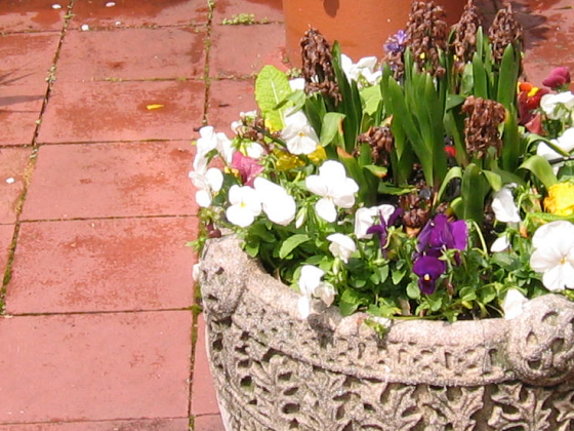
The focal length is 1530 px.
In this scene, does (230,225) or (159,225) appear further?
(159,225)

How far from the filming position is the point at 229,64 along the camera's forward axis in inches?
209

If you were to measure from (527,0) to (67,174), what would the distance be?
2.15 m

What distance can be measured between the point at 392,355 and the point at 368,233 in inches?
7.9

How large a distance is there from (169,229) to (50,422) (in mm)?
927

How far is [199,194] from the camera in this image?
2510mm

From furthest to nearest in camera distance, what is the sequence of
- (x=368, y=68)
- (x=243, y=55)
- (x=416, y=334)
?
(x=243, y=55)
(x=368, y=68)
(x=416, y=334)

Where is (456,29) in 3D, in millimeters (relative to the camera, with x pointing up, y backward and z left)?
(317, -2590, -289)

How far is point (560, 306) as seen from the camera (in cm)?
223

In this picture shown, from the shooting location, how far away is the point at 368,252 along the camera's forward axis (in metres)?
2.34

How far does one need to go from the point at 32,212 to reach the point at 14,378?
2.82 feet

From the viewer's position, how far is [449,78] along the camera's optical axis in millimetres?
2540

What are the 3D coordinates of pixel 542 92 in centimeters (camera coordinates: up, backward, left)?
(21, -265, -45)

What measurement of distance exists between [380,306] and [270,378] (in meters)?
0.23

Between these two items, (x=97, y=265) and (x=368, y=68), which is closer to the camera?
(x=368, y=68)

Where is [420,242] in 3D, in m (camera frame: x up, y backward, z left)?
(-0.04, -2.31, -0.20)

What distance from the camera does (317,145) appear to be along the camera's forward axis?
2.43 metres

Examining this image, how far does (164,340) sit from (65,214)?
0.78 metres

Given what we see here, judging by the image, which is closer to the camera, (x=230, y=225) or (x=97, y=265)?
(x=230, y=225)

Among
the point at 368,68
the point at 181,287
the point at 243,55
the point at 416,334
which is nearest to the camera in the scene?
the point at 416,334

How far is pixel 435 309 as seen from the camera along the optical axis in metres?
2.32

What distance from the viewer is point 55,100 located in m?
5.04

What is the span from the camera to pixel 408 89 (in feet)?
7.90
